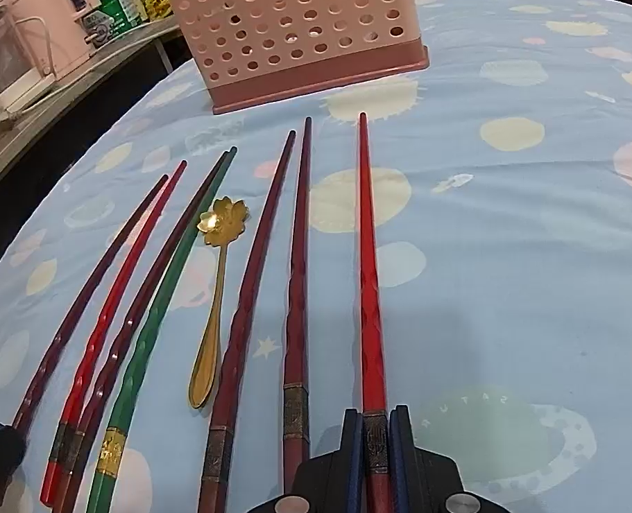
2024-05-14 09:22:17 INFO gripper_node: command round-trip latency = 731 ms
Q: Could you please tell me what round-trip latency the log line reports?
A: The log line reports a round-trip latency of 731 ms.
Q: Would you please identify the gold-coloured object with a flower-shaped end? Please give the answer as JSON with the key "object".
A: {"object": "spoon"}
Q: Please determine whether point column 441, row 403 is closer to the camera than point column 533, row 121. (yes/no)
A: yes
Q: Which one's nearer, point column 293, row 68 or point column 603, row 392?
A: Point column 603, row 392 is closer.
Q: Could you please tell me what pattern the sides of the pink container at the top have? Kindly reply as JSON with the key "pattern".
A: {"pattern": "rows of round holes"}
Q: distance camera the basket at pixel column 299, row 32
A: 29.0cm from the camera.
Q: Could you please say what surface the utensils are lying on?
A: A light blue patterned cloth
